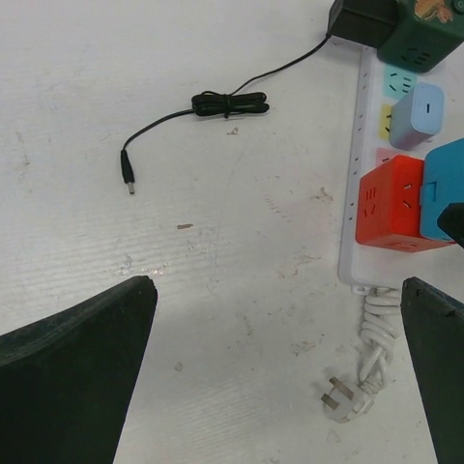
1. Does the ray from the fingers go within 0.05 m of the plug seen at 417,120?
no
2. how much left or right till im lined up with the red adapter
right 0.075 m
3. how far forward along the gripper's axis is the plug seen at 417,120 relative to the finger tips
0.204 m
